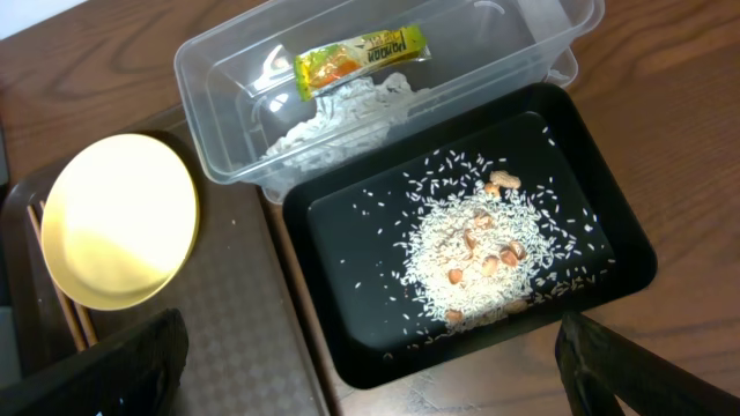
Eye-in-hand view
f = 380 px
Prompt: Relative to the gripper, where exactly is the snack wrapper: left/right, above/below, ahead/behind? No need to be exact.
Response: 1 inch left, 2 inches up, 13 inches forward

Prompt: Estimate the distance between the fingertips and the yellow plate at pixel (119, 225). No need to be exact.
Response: Approx. 16 inches

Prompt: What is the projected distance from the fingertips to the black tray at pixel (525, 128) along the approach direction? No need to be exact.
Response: Approx. 11 inches

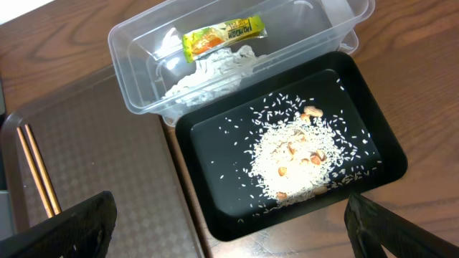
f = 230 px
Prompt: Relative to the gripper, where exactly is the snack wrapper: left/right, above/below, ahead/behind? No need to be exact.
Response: 1 inch left, 2 inches up, 13 inches forward

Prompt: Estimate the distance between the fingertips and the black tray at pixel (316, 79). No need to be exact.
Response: Approx. 13 inches

